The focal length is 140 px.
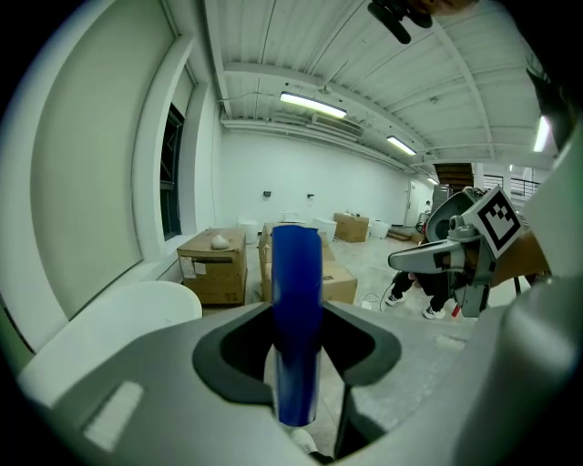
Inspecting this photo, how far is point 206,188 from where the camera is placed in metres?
1.810

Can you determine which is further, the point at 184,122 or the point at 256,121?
the point at 256,121

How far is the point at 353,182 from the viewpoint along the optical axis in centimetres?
343.8

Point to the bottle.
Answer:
(296,309)

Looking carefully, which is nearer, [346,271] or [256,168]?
[346,271]

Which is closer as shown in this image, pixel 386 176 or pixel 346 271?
pixel 346 271

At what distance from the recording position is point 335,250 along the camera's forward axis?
8.150ft

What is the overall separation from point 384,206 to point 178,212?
514.0cm

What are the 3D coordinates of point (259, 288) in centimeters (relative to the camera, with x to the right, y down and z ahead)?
(-32.2, 55.2, 130.0)

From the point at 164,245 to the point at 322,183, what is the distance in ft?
10.542

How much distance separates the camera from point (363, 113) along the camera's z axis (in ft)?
6.324

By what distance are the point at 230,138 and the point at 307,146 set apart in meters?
1.718

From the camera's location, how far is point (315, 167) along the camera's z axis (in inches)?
121.16

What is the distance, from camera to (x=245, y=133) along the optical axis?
2499 mm

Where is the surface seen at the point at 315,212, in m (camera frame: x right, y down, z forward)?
(0.593, -0.525, 3.346)

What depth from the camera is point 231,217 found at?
2.835 meters

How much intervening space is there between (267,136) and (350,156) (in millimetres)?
2181

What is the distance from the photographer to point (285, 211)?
3.144m
